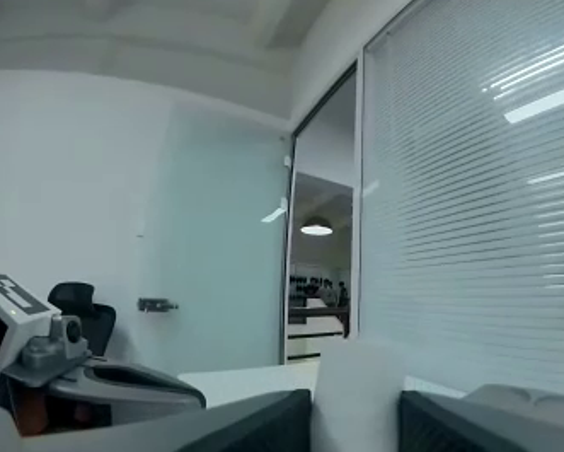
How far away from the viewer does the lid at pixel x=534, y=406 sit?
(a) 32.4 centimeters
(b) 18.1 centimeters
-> (b)
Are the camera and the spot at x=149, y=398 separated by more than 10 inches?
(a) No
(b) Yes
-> (a)
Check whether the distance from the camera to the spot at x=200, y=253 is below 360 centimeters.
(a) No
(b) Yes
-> (b)
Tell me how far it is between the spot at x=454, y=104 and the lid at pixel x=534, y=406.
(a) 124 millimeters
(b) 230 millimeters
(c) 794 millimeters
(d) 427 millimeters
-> (c)
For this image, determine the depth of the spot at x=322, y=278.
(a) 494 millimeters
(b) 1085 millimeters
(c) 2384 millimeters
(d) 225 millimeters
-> (c)
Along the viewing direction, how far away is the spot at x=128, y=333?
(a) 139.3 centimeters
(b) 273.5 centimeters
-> (a)
